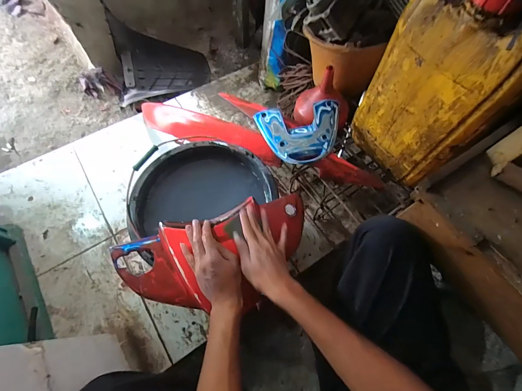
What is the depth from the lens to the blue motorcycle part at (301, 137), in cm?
63.8
